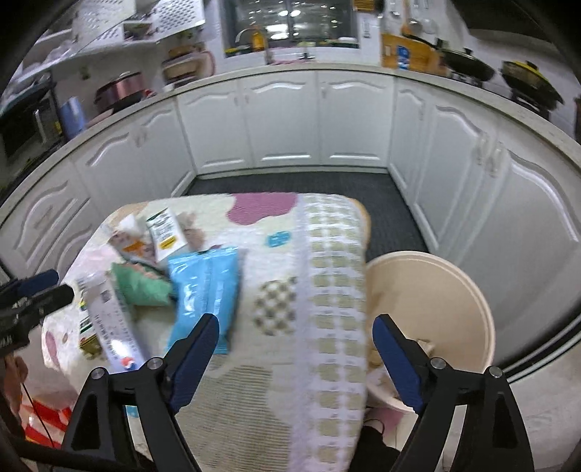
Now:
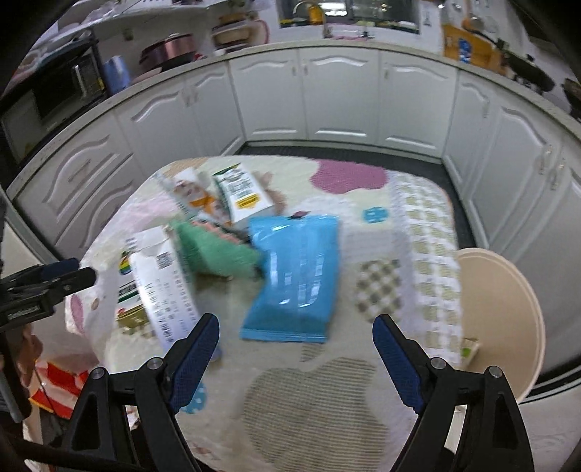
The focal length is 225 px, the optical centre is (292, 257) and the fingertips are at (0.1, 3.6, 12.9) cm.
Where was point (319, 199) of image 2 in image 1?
[232, 232]
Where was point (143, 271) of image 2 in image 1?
[93, 305]
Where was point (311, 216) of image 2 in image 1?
[217, 249]
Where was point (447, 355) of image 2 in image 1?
[344, 359]
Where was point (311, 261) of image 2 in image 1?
[213, 288]
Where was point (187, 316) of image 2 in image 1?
[125, 338]
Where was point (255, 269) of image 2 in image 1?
[170, 298]
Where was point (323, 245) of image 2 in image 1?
[223, 274]
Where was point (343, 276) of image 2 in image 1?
[244, 297]
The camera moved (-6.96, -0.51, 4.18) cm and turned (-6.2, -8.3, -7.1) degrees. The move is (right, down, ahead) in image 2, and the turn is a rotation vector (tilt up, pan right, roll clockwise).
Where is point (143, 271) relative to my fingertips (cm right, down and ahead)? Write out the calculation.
Match in image 1: (93, 305)
Lens distortion: too large to triangulate
Estimated depth ≈ 16.0 cm
Right of the camera ≈ -12.6 cm
Down from the camera ≈ 1.1 cm
Offset = (right, down, depth) - fingertips = (-12.6, 1.1, 16.0) - (0.1, 3.6, 12.9) = (-12.7, -2.5, 3.1) cm
Would the fingertips close on that exact spot? no
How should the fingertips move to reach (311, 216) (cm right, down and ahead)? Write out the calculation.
Match in image 1: (217, 249)
Lens distortion: too large to triangulate
Estimated depth ≈ 22.3 cm
Right of the camera = (x - centre x) · depth / focal length = (311 - 292) · 22.3 / 225 = 1.9 cm
Down from the camera = (y - centre y) · depth / focal length = (216 - 257) · 22.3 / 225 = -4.1 cm
Offset = (right, down, depth) - fingertips = (1.9, -4.1, 22.3) - (0.1, 3.6, 12.9) = (1.8, -7.7, 9.4) cm
Would the fingertips close on that exact spot? no
